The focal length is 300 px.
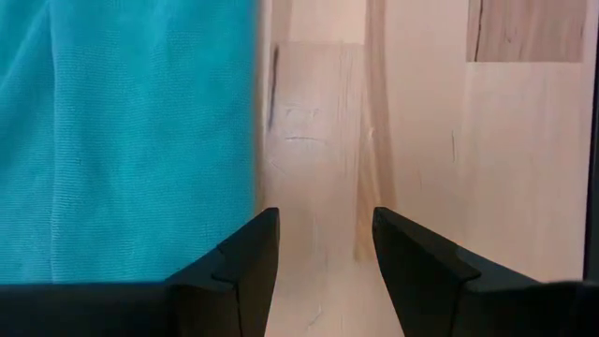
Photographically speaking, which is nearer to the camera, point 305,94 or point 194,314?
point 194,314

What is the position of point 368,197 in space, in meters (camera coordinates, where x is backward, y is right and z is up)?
(-0.140, 0.031, -0.012)

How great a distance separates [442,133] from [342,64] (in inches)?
2.18

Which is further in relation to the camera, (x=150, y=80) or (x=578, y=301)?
(x=150, y=80)

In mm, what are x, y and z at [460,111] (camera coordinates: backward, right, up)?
(-135, 71, 27)

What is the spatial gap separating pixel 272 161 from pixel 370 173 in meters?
0.046

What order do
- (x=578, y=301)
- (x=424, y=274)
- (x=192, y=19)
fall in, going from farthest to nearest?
(x=192, y=19) > (x=424, y=274) > (x=578, y=301)

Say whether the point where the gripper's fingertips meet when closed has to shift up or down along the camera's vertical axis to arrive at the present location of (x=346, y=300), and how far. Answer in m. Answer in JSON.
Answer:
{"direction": "down", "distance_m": 0.041}

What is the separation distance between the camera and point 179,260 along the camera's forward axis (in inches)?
5.49

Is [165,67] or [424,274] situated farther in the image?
[165,67]

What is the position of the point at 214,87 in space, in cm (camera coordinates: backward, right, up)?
(-13.8, -4.0, 3.9)

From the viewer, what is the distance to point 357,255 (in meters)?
0.141

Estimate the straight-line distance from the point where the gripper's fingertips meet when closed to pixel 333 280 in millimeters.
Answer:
46

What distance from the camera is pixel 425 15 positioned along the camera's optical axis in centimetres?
13.6

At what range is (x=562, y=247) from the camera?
5.17 inches

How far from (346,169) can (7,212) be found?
0.171m

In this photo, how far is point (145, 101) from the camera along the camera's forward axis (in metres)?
0.139

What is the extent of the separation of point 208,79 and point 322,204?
0.256 ft

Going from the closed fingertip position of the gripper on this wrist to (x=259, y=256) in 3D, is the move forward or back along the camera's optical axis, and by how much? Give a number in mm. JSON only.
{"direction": "back", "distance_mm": 36}

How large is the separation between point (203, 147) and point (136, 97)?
0.040 meters

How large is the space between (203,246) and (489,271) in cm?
11.5

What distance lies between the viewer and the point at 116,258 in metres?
0.139

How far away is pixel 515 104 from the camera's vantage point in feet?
0.434

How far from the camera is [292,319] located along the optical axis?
5.71 inches

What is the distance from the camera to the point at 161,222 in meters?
0.139

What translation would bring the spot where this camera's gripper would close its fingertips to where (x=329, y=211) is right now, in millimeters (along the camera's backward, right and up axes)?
(-32, 3, 1)

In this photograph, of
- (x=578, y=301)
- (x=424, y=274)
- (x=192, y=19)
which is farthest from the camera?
(x=192, y=19)
